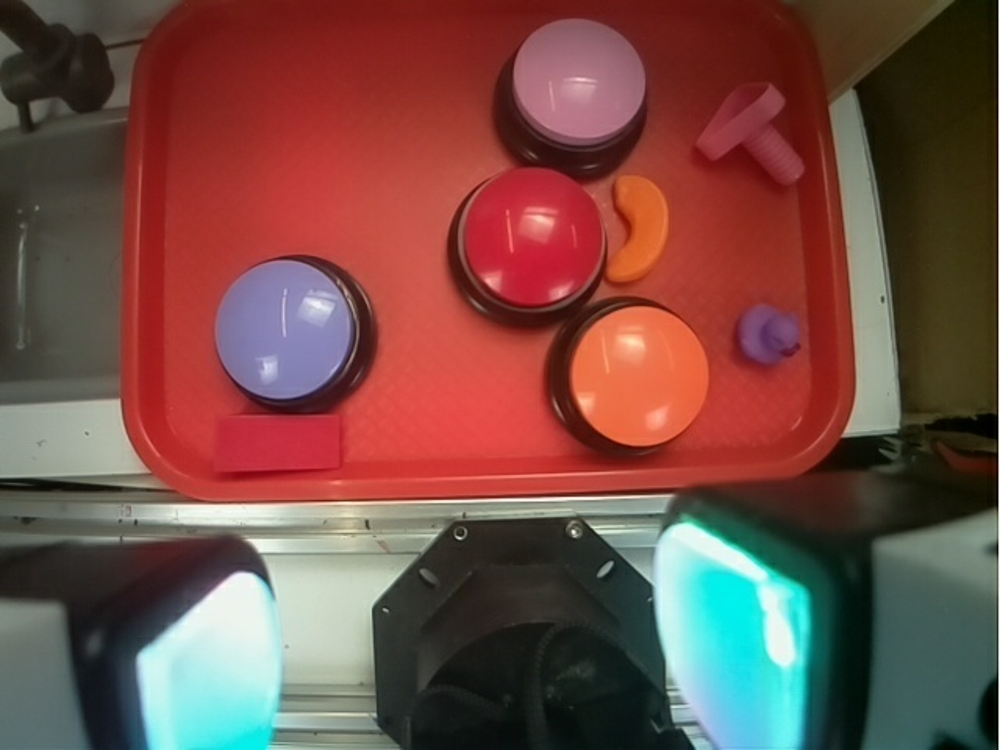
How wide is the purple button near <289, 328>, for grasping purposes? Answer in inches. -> 3.0 inches
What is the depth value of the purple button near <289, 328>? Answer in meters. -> 0.266 meters
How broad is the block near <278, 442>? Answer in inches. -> 1.2 inches
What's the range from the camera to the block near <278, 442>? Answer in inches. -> 11.1 inches
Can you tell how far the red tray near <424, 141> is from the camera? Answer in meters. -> 0.302 meters
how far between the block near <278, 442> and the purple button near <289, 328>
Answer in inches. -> 2.5 inches
